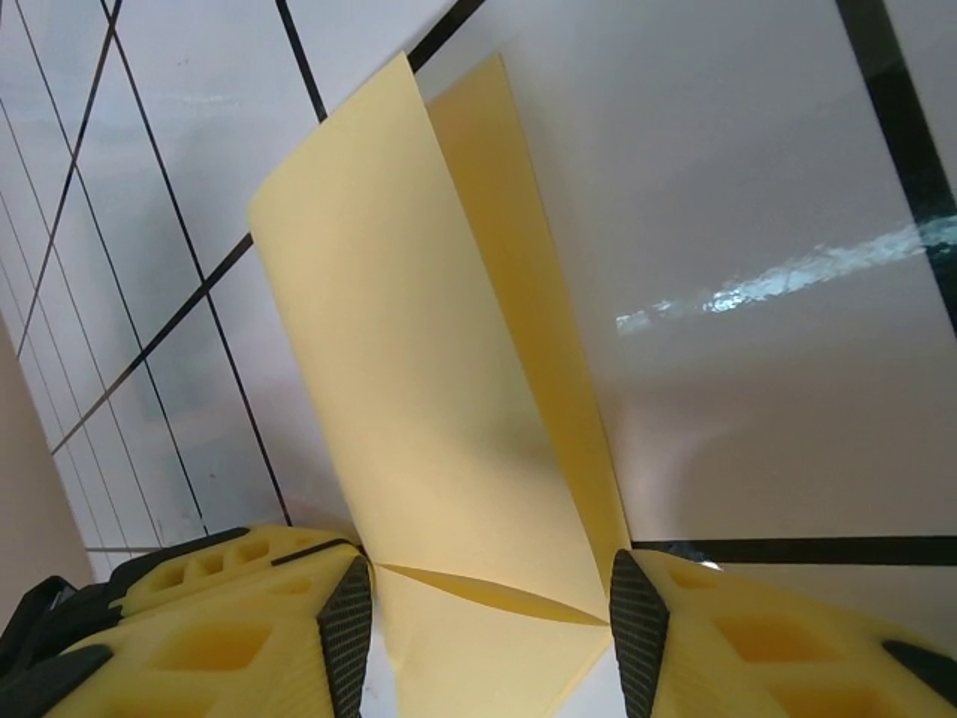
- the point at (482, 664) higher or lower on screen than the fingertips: lower
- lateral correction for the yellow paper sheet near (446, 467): left: 0.009 meters
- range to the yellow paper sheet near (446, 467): 0.129 meters
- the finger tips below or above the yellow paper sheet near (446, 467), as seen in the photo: below
